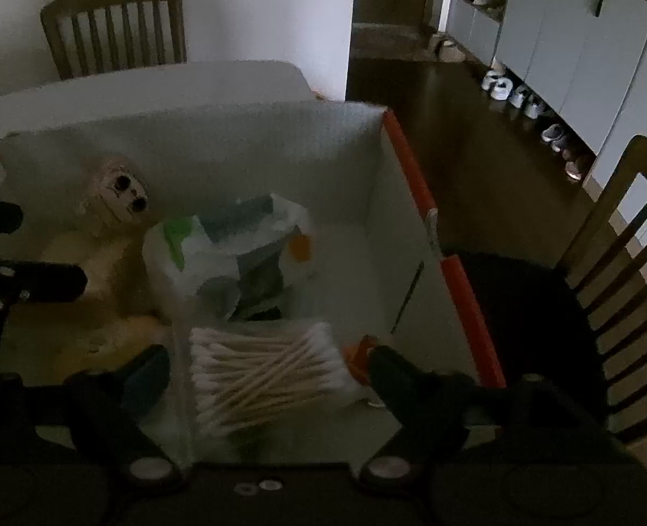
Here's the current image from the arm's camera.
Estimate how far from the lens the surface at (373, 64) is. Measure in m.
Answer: 2.191 m
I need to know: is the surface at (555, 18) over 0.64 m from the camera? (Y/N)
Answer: Y
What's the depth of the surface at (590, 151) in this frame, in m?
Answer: 1.631 m
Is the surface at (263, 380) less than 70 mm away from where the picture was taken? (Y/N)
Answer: N
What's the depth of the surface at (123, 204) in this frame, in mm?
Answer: 232 mm
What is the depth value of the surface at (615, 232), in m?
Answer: 1.466 m
